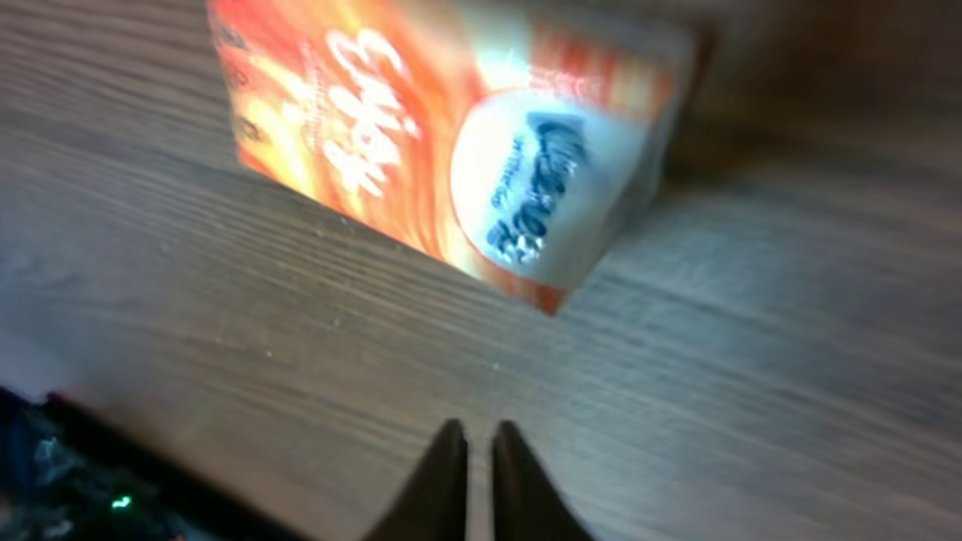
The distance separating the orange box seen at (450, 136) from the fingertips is 59 millimeters.
